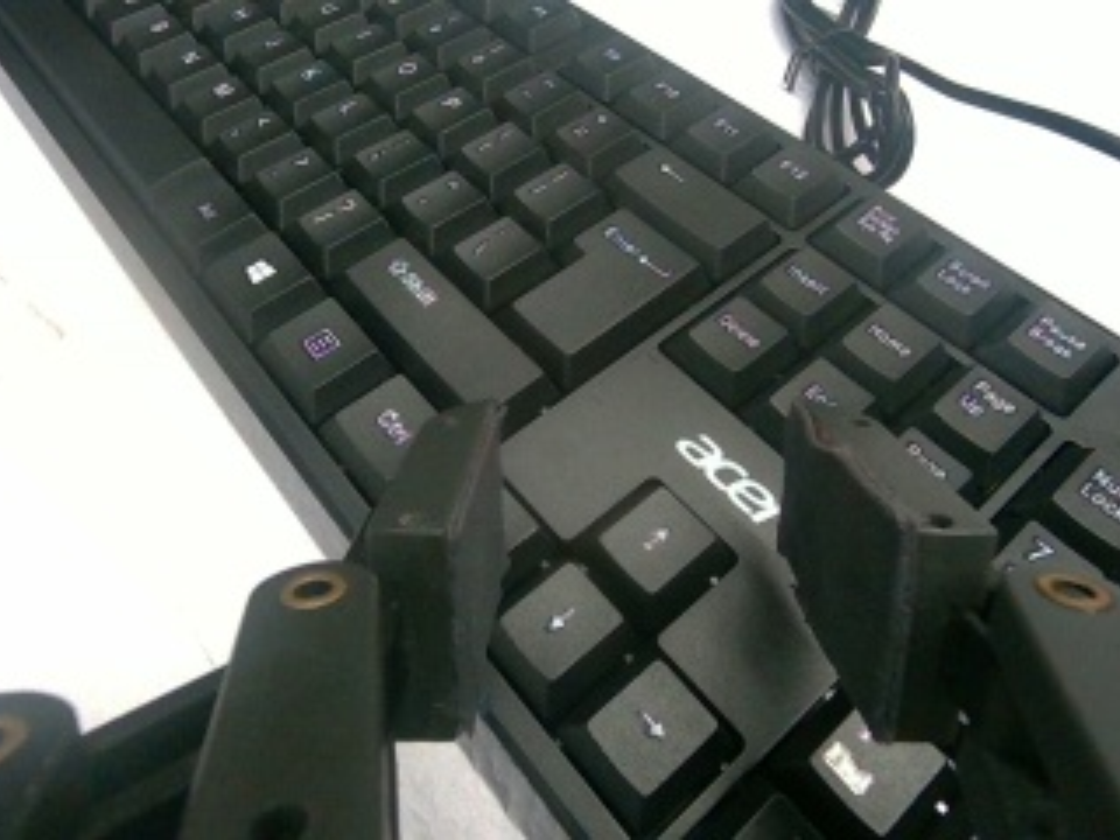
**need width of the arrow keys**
0.018 m

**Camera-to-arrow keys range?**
0.108 m

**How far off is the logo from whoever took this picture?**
0.125 m

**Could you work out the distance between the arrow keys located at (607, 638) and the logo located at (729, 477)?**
0.034 m

